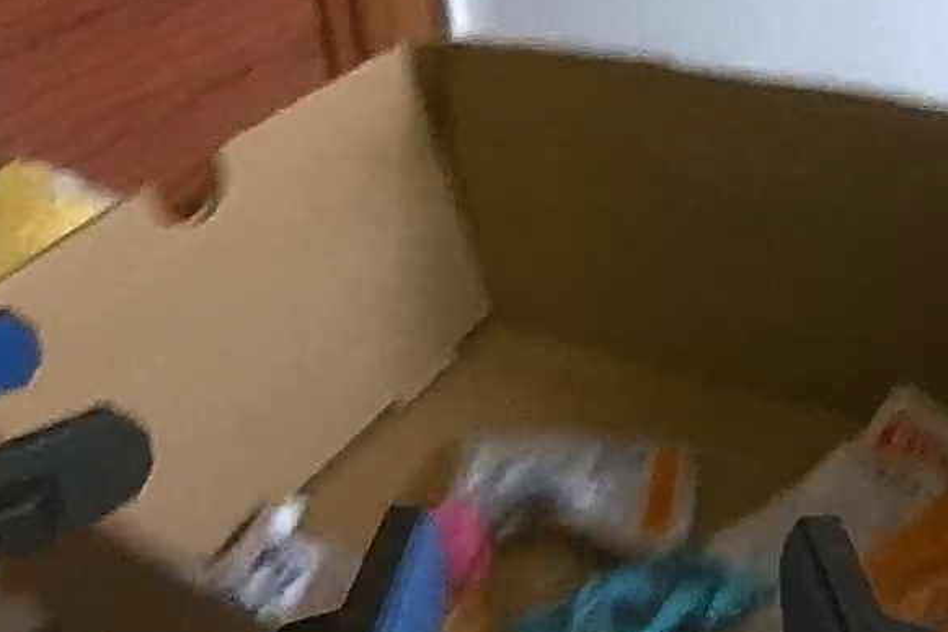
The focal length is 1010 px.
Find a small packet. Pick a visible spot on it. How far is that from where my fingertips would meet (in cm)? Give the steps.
Where the fingertips would meet: at (620, 550), depth ~ 12.9 cm
Small packet: at (622, 494), depth ~ 32.1 cm
Ahead = object depth - fingertip depth = 32.1 - 12.9 = 19.2 cm
Right of the fingertips ~ 0.2 cm
Down from the fingertips ~ 3.5 cm
Total distance = sqrt(ahead**2 + right**2 + down**2) = sqrt(19.2**2 + 0.2**2 + 3.5**2) = 19.5 cm
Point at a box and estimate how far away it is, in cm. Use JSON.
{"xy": [459, 244], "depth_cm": 41.1}
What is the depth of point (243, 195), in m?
0.320
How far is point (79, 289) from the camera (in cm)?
26.8
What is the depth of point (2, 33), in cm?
76.4
